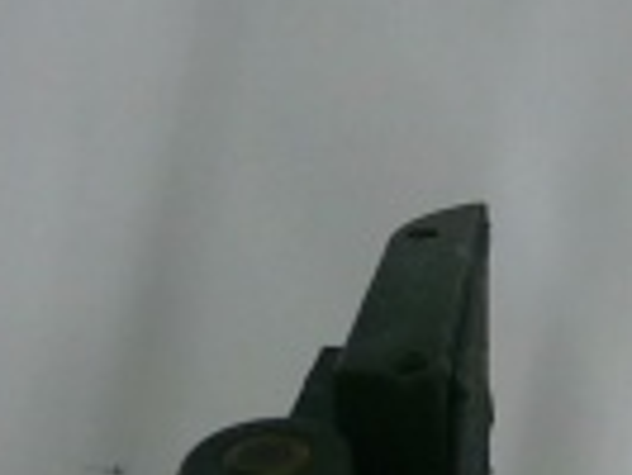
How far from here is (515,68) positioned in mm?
180

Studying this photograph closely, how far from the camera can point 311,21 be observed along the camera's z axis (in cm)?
16.7

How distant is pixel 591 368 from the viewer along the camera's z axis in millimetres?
191

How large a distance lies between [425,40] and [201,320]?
5.8 centimetres

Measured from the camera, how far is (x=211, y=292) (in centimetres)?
16.7

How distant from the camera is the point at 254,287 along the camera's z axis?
169 millimetres

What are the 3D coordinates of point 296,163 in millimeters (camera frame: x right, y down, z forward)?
(-2, -12, 169)

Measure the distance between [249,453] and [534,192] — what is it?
119 millimetres

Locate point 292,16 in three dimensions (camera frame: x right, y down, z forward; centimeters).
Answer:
(-0.3, -3.5, 16.6)

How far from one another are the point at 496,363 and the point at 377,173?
4.1cm

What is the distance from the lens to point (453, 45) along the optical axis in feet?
0.57

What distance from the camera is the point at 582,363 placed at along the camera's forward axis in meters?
0.19

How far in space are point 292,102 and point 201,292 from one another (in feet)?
0.11

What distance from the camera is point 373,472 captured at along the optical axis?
7.7cm

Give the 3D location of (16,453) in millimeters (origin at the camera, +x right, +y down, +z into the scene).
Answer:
(-41, 31, 161)

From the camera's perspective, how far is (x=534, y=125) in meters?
0.18
